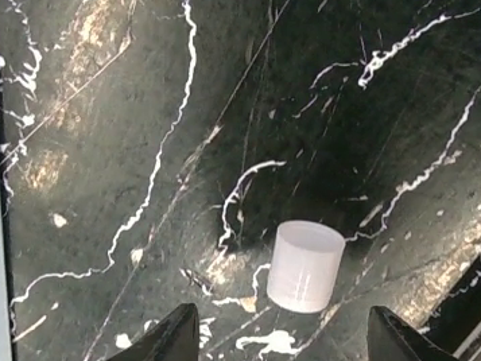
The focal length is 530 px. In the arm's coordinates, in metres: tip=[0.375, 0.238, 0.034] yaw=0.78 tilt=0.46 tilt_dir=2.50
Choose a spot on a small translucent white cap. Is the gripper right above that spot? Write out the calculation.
Small translucent white cap: at (305, 266)
Spot straight below the gripper: (285, 308)
Error right in the image ≈ 0.006 m
Error up in the image ≈ 0.014 m
Image right, in the arm's axes = (cos(yaw), sin(yaw)) = (cos(0.78), sin(0.78)) = (0.711, 0.703)
Image up, in the arm's axes = (-sin(yaw), cos(yaw)) = (-0.703, 0.711)
Move = error right × image right + error up × image up = 0.006 × (0.711, 0.703) + 0.014 × (-0.703, 0.711) = (-0.006, 0.014) m
Goal = tip + move = (0.375, 0.238) + (-0.006, 0.014) = (0.369, 0.252) m
Length of the move = √((-0.006)² + 0.014²) = 0.015 m
Lined up (within 0.02 m)? 0.015 < 0.02, so yes
